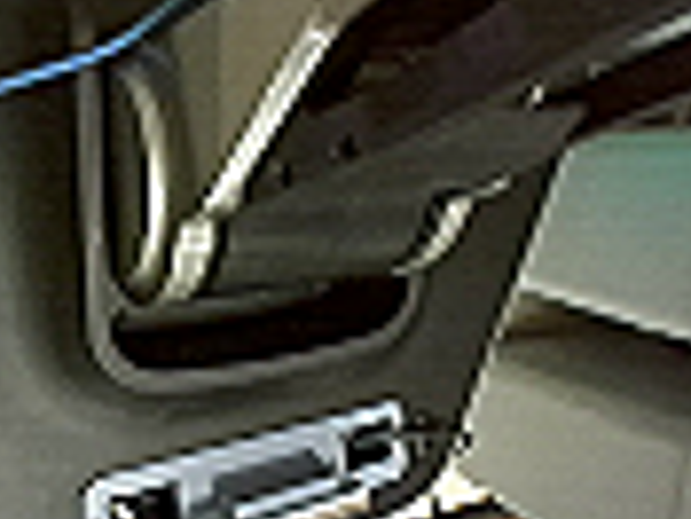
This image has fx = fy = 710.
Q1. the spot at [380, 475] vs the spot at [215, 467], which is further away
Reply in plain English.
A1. The spot at [380, 475] is the more distant one.

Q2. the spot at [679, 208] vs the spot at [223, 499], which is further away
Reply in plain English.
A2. The spot at [679, 208] is the more distant one.

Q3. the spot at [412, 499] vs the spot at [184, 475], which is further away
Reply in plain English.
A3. The spot at [412, 499] is the more distant one.

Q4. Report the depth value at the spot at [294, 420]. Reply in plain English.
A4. It's roughly 440 millimeters from the lens.

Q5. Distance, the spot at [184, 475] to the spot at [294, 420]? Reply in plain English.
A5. That's roughly 79 millimeters.

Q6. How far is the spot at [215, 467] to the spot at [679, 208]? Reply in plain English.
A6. Roughly 539 millimeters.

